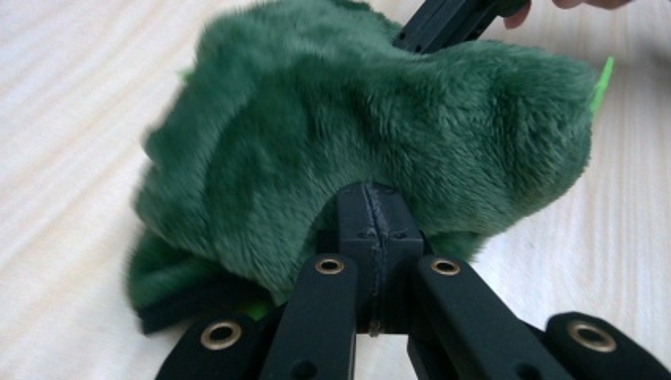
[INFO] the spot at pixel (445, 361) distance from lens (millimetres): 65
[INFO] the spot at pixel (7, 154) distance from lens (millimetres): 160
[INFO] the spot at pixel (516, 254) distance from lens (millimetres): 154
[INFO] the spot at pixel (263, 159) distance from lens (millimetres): 111
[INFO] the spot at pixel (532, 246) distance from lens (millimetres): 157
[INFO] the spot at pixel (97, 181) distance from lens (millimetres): 156
